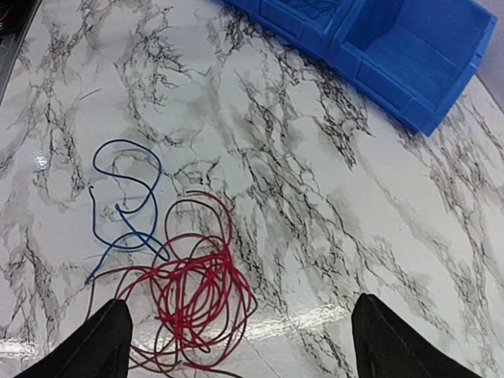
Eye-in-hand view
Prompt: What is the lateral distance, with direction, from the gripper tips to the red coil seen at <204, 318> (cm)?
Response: From here, 2.8 cm left.

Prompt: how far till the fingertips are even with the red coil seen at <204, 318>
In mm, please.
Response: About 90 mm along the axis.

